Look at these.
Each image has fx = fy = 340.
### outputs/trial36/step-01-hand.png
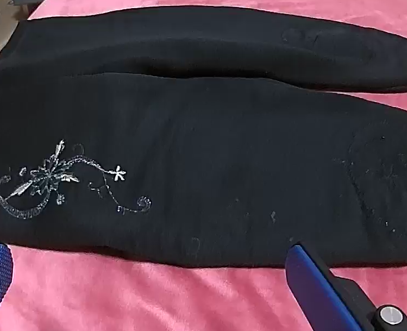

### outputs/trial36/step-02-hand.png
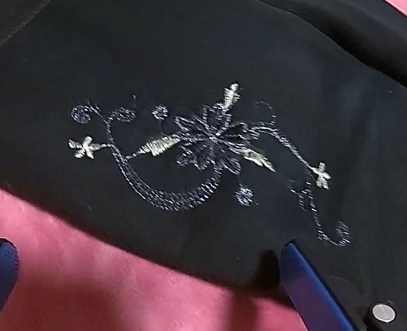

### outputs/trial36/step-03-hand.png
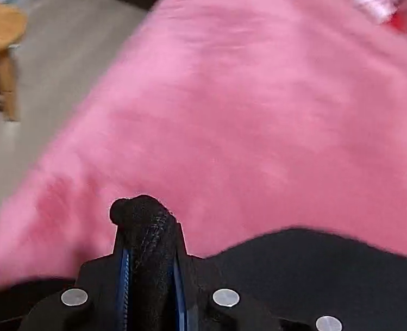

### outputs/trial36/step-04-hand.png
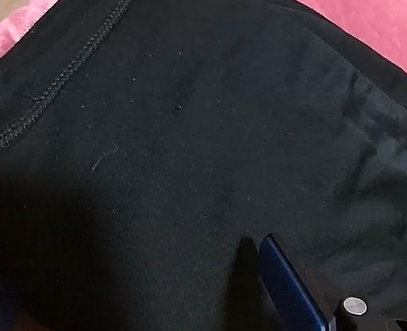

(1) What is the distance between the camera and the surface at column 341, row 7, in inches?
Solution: 10.8 inches
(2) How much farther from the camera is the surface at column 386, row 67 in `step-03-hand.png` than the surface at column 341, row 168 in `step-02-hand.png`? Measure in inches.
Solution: 19.0 inches
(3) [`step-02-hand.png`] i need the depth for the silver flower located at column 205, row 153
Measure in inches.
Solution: 6.1 inches
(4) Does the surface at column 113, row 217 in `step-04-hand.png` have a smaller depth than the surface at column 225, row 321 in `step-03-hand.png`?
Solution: No
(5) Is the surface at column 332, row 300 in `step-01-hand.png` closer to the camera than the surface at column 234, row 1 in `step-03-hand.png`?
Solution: Yes
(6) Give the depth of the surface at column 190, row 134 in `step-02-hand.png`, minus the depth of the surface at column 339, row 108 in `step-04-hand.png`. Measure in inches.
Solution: -1.1 inches
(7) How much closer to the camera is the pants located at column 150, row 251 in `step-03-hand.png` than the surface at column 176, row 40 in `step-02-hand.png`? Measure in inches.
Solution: 3.5 inches
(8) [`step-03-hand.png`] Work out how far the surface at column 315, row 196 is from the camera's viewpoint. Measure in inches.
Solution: 11.2 inches
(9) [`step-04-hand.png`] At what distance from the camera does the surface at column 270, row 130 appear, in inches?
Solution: 6.1 inches
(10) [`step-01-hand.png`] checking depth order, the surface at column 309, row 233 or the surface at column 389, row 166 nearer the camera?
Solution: The surface at column 309, row 233
